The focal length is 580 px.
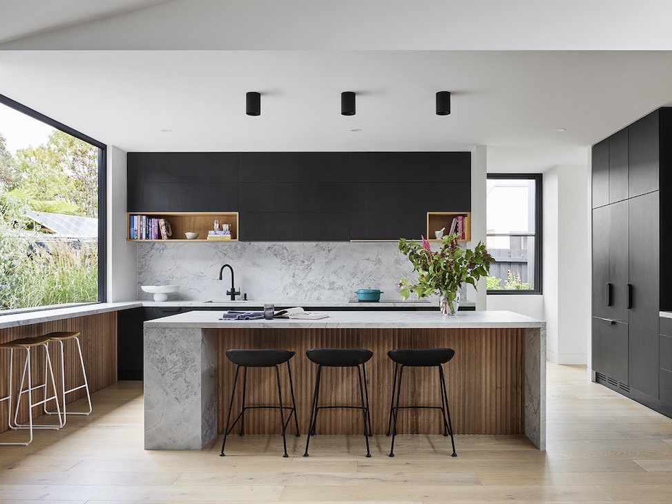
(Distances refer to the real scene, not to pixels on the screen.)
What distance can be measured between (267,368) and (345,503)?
1402 mm

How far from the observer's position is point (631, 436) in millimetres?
4207

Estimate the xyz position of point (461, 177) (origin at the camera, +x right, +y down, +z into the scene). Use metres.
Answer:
(1.40, -0.83, 6.47)

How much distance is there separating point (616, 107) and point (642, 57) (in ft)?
3.75

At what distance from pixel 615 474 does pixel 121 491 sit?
2844 millimetres

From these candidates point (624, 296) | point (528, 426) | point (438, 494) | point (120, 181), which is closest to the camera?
point (438, 494)

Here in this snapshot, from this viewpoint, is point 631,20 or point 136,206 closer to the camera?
point 631,20

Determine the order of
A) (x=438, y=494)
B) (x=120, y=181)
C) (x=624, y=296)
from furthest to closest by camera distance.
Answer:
(x=120, y=181), (x=624, y=296), (x=438, y=494)

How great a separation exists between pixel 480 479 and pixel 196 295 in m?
4.43

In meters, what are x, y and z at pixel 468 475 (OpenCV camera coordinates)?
(0.78, 1.31, 3.40)

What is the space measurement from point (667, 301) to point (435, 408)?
2196mm

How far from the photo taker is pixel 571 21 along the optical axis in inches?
140

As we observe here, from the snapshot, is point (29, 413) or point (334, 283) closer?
point (29, 413)

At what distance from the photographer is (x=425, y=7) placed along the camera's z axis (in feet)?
11.8

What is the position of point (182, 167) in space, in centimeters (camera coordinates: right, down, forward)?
(-176, -96, 661)

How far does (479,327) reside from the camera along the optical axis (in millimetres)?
3756

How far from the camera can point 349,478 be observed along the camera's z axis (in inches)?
132

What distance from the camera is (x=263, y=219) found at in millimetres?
6565

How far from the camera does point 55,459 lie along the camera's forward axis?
372 centimetres

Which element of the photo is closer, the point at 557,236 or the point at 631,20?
the point at 631,20

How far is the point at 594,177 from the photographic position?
611 cm

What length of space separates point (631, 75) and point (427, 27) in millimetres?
1552

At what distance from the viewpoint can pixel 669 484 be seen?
10.8 feet
